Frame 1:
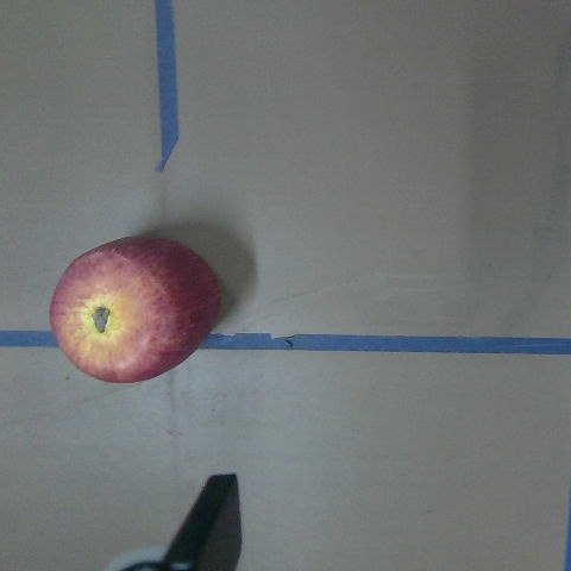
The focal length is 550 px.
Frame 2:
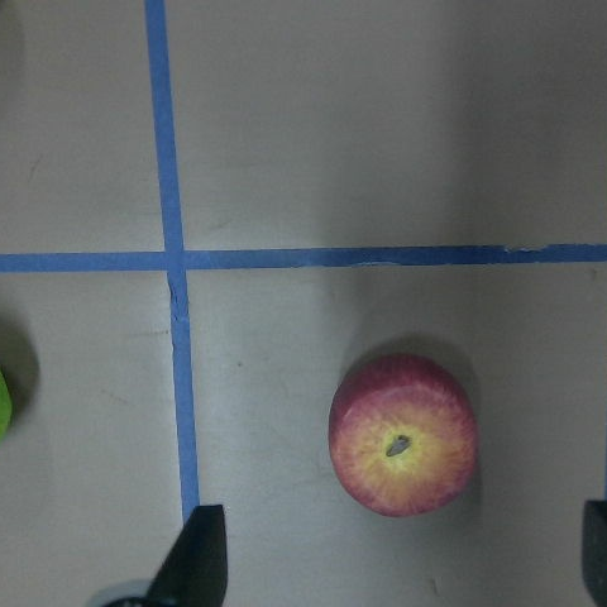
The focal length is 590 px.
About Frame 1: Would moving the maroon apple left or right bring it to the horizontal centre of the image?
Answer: Right.
